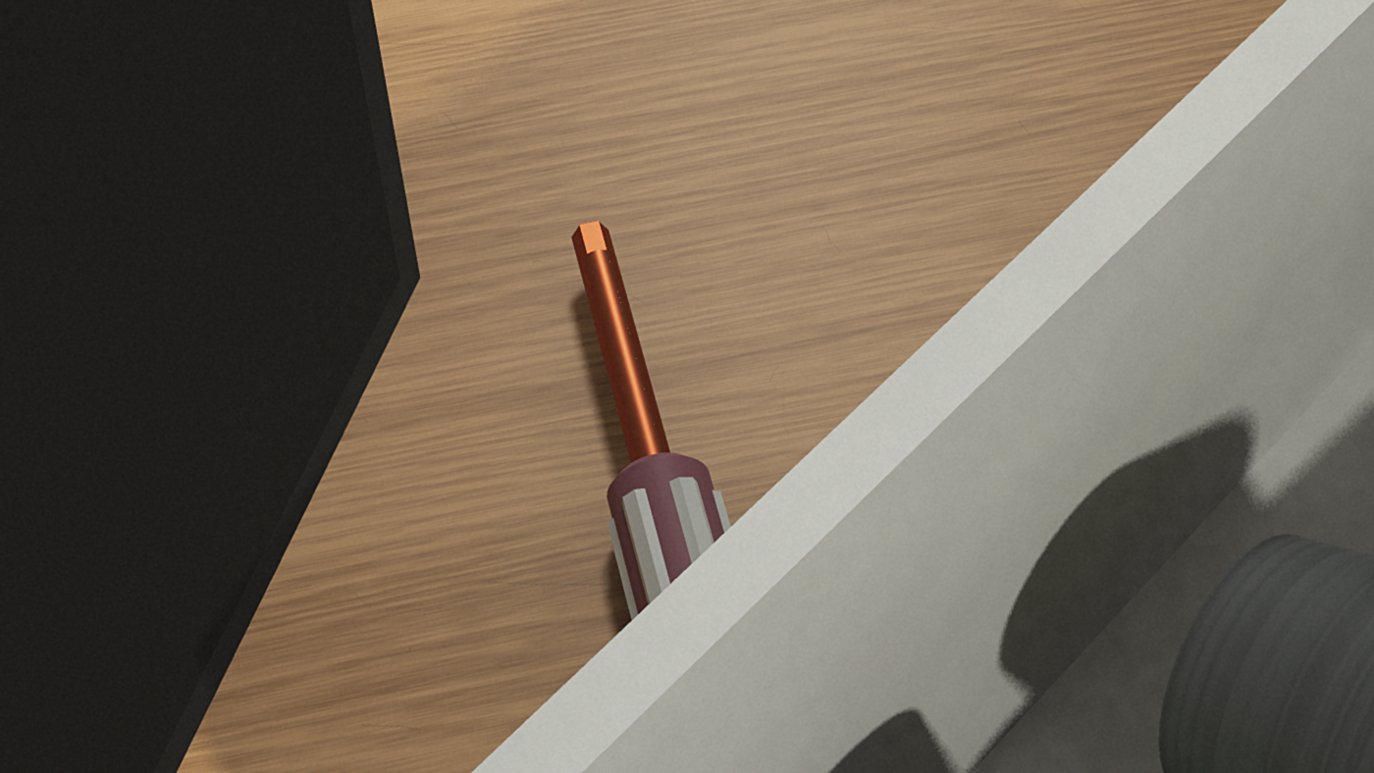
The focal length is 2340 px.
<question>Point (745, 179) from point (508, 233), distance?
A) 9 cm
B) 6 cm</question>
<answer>B)</answer>
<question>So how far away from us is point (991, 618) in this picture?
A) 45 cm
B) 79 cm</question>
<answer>A)</answer>
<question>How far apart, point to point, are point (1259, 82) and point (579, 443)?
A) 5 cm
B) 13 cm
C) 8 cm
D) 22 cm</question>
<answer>D)</answer>
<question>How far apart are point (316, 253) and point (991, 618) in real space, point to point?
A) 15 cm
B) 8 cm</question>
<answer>A)</answer>
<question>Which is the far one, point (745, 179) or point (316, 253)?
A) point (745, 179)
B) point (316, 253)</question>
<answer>A)</answer>
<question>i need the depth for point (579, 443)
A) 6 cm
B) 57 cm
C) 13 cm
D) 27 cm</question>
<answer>B)</answer>
